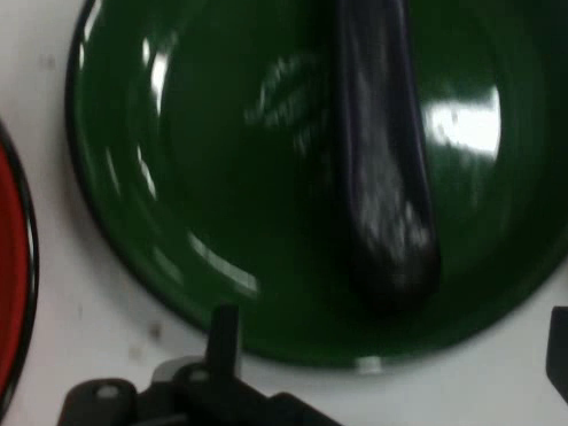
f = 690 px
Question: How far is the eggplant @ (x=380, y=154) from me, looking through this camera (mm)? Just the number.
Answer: 273

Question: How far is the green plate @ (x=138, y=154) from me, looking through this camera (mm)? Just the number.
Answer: 295

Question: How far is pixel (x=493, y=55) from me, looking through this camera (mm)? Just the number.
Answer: 311

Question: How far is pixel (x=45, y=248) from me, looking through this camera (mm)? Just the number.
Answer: 300

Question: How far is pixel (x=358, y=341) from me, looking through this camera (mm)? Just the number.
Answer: 273

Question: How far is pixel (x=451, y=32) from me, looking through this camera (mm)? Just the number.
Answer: 313

